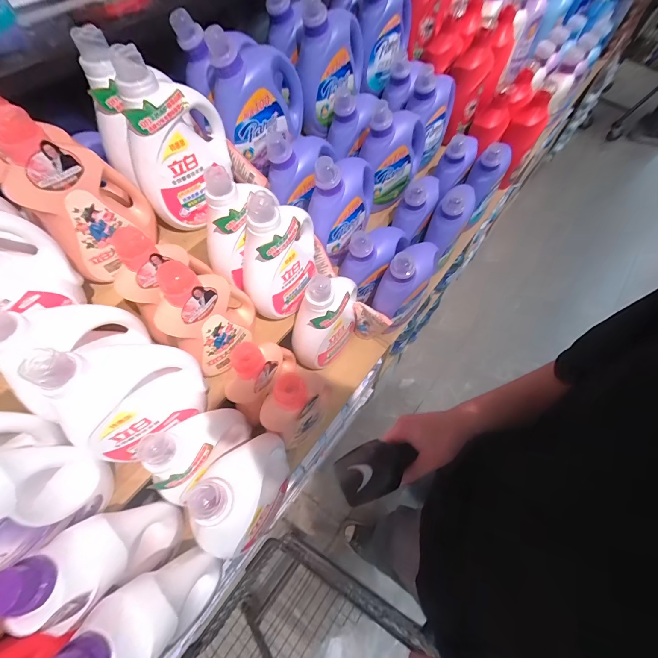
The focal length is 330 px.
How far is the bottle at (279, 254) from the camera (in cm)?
71.4
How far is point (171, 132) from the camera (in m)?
0.599
